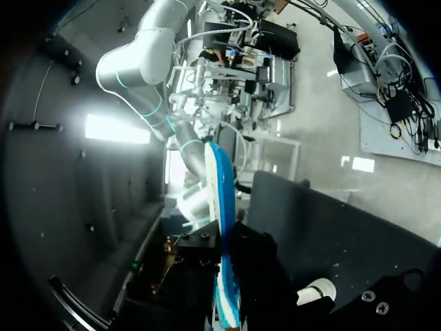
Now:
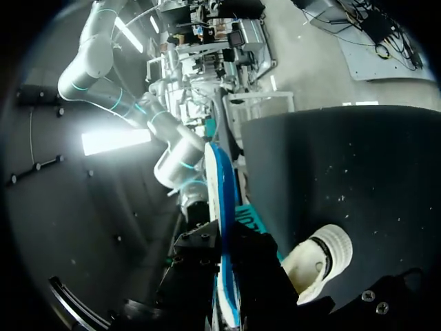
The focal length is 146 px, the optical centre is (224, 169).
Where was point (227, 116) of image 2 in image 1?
[235, 149]
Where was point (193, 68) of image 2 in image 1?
[210, 86]
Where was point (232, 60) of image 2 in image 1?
[251, 92]
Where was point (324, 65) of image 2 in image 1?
[338, 127]
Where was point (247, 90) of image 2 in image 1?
[254, 124]
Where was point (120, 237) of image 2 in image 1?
[93, 228]
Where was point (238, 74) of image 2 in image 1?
[251, 105]
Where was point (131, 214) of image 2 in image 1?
[109, 208]
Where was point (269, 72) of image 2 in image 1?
[282, 115]
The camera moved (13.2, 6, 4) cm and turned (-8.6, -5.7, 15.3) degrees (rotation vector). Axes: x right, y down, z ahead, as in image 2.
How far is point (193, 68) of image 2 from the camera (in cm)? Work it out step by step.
In image 1: (210, 86)
Lens distortion: too large to triangulate
Estimated depth ≈ 308.3 cm
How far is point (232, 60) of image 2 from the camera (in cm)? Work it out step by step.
In image 1: (251, 92)
Lens distortion: too large to triangulate
Estimated depth ≈ 177.2 cm
